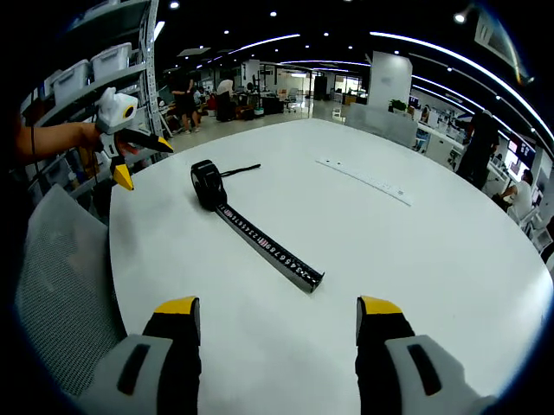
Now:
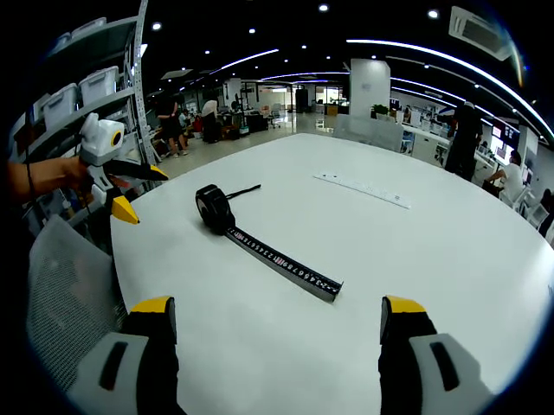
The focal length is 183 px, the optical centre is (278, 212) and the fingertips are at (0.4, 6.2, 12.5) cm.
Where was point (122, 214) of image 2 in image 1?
[120, 180]
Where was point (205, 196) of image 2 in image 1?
[199, 171]
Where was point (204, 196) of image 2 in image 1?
[198, 171]
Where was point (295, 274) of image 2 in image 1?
[276, 258]
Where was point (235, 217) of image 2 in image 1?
[227, 194]
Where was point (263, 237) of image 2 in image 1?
[252, 217]
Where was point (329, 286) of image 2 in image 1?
[309, 276]
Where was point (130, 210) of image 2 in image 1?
[127, 178]
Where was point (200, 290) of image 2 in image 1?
[183, 265]
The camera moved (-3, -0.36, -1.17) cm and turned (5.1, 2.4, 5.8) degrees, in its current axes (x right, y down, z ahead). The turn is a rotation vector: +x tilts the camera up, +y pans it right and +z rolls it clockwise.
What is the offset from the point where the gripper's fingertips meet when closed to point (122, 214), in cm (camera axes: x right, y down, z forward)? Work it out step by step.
In image 1: (120, 180)
Lens distortion: too large to triangulate
Depth by eye ≈ 17.1 cm
Right of the camera ≈ -20.0 cm
Down from the camera ≈ 0.3 cm
Offset = (right, down, depth) − fingertips = (-20.0, 0.3, 17.1) − (0.4, 6.2, 12.5) = (-20.4, -5.9, 4.6) cm
Between the fingers? no
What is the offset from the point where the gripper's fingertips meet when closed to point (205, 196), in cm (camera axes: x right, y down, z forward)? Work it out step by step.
In image 1: (199, 171)
Lens distortion: too large to triangulate
Depth by eye ≈ 32.5 cm
Right of the camera ≈ -13.8 cm
Down from the camera ≈ -3.0 cm
Offset = (right, down, depth) − fingertips = (-13.8, -3.0, 32.5) − (0.4, 6.2, 12.5) = (-14.2, -9.2, 20.0) cm
Between the fingers? no
